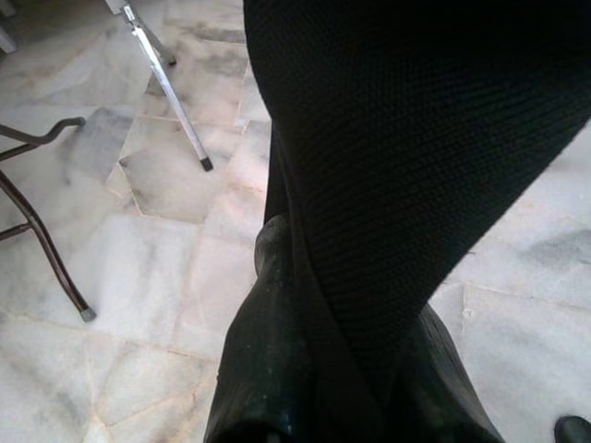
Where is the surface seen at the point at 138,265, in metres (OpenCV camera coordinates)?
(-0.362, 0.091, 0.828)

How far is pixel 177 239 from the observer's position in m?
0.843

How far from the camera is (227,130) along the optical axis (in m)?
0.972

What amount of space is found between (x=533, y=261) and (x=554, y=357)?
0.182 meters

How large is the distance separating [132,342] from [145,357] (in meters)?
0.045

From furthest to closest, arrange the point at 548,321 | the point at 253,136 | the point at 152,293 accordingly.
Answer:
the point at 253,136
the point at 152,293
the point at 548,321

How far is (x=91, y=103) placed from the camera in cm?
108.7

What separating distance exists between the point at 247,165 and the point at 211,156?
3.94 inches

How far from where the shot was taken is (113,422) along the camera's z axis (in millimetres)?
706

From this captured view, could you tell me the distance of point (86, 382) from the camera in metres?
0.744

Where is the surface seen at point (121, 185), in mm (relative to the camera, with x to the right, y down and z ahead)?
(-446, -97, 923)

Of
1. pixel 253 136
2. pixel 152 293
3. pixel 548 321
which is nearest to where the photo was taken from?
pixel 548 321

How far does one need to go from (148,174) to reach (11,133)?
28.3 centimetres

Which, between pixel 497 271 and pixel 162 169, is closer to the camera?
pixel 497 271

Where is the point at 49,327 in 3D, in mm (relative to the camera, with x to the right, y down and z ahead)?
(-547, 224, 803)

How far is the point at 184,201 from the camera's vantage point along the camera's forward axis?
0.882 metres

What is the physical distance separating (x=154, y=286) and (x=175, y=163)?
31.6cm

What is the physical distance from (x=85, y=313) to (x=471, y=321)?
0.781 meters

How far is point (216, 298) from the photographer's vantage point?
0.780m

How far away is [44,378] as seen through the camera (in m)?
0.760

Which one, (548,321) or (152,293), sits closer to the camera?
(548,321)

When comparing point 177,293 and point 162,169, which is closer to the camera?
point 177,293

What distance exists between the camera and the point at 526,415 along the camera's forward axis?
0.624 meters
